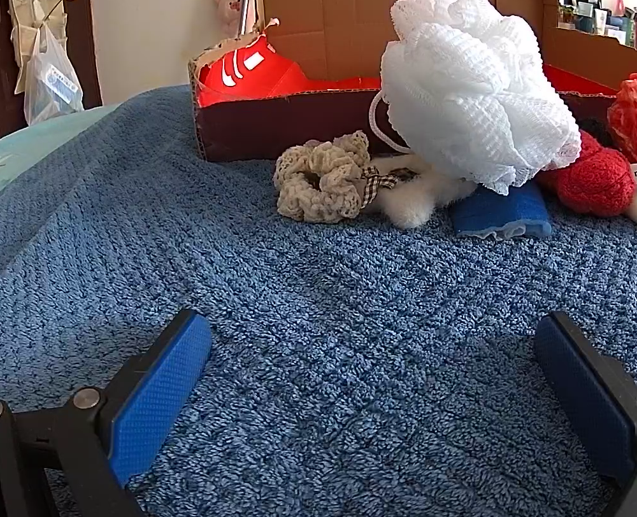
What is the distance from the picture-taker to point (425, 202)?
0.158 meters

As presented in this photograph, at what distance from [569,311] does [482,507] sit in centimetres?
7.2

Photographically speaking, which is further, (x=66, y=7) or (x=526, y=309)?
(x=66, y=7)

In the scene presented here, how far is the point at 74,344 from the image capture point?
0.363 feet

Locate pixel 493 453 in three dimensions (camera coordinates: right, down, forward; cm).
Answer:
(3.7, 4.5, 7.4)

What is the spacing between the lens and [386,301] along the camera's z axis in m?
0.123

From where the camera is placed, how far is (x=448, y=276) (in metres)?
0.130

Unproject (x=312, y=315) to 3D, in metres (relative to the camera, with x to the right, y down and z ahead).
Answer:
(-0.002, 0.018, 0.122)

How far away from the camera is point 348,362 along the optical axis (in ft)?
0.341

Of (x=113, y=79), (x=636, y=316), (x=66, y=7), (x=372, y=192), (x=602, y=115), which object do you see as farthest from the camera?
(x=113, y=79)

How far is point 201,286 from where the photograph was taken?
5.33 inches

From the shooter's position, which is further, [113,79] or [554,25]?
[113,79]

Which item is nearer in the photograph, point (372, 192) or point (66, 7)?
point (372, 192)

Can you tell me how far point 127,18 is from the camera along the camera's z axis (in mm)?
1201

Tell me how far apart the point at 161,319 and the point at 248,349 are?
0.110 ft

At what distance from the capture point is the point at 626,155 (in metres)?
0.157

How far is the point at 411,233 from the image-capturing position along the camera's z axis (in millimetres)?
154

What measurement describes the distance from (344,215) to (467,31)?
89 millimetres

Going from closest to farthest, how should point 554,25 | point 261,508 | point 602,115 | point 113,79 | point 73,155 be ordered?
point 261,508
point 602,115
point 73,155
point 554,25
point 113,79

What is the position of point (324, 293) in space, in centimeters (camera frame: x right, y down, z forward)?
(0.2, 1.1, 13.0)

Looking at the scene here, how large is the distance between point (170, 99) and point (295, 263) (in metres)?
0.369

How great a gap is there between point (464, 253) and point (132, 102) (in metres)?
0.455

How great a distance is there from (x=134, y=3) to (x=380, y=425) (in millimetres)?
1648
